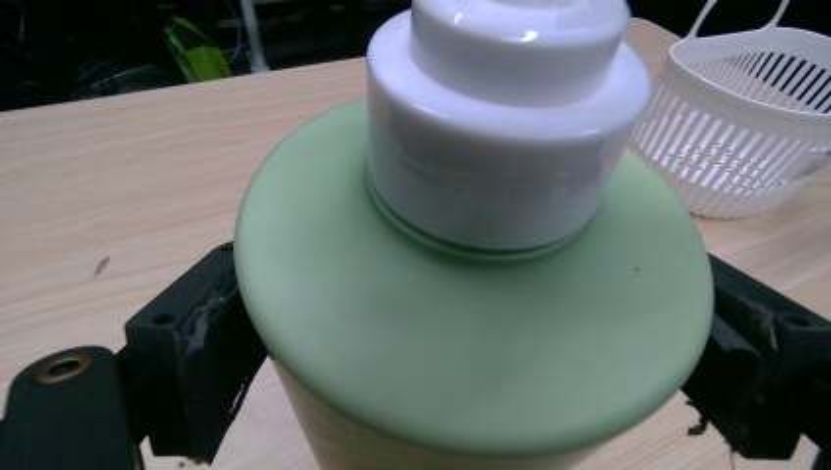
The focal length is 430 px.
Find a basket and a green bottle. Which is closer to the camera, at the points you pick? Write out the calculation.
Basket: at (745, 126), depth ~ 27.9 cm
Green bottle: at (471, 294), depth ~ 5.6 cm
Depths: 5.6 < 27.9
Answer: green bottle
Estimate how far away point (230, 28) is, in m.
1.774
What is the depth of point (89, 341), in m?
0.244
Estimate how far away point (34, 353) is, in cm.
23.8
